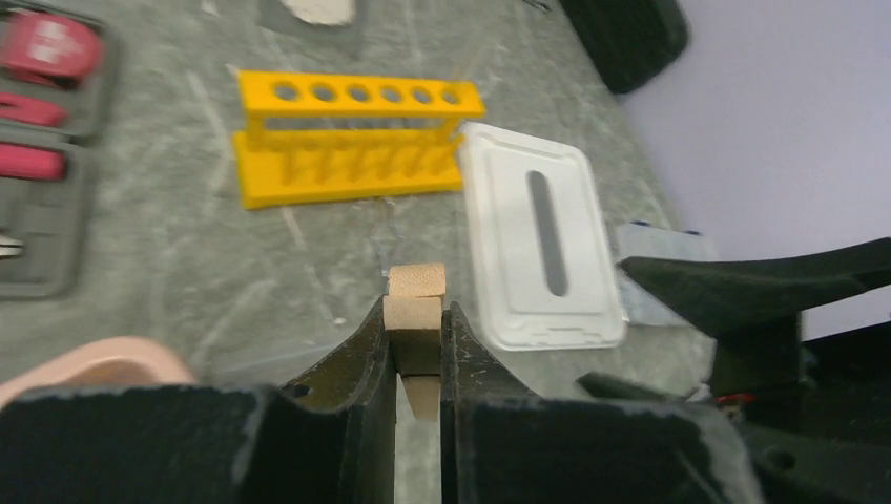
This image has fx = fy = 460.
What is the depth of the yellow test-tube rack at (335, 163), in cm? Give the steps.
Physical size ~ 23.5 cm
Edge pixels: (232, 139), (457, 147)
Apparent size = sqrt((457 - 232)**2 + (147 - 139)**2) = 225 px
Distance from the camera = focal length * physical size / apparent size = 460 * 23.5 / 225 = 48.0 cm
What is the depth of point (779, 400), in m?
0.216
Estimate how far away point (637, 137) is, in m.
0.822
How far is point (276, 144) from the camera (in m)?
0.435
